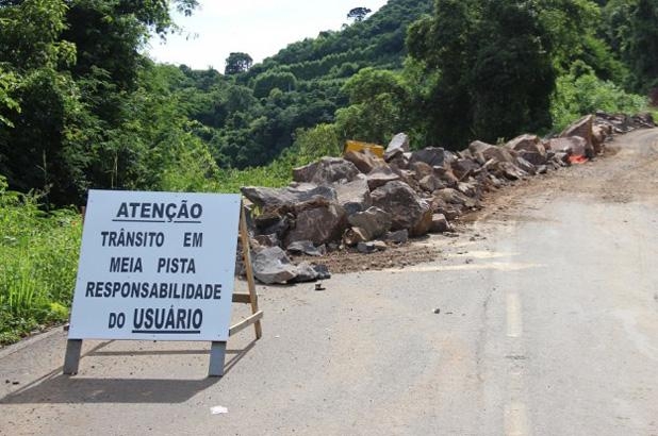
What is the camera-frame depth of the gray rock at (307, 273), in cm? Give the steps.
Edge pixels: (293, 278), (318, 278)
Physical size parallel to the image plane ≈ 29.2 cm
Size in pixels = 318 - 293 = 25 px
Focal length ≈ 770 px
Distance from the camera = focal length × physical size / size in pixels = 770 × 29.2 / 25 = 899.4 cm
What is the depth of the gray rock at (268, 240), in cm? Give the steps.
Edge pixels: (254, 239), (278, 238)
Physical size parallel to the image plane ≈ 32.8 cm
Size in pixels = √((278 - 254)² + (239 - 238)²) = 24 px
Distance from the camera = focal length × physical size / size in pixels = 770 × 32.8 / 24 = 1052.3 cm
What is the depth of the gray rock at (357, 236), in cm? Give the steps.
Edge pixels: (342, 238), (367, 238)
Physical size parallel to the image plane ≈ 36.6 cm
Size in pixels = 367 - 342 = 25 px
Distance from the camera = focal length × physical size / size in pixels = 770 × 36.6 / 25 = 1127.3 cm
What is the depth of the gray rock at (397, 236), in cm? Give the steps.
Edge pixels: (384, 238), (408, 235)
Physical size parallel to the image plane ≈ 37.2 cm
Size in pixels = √((408 - 384)² + (238 - 235)²) = 24 px
Distance from the camera = focal length × physical size / size in pixels = 770 × 37.2 / 24 = 1193.5 cm
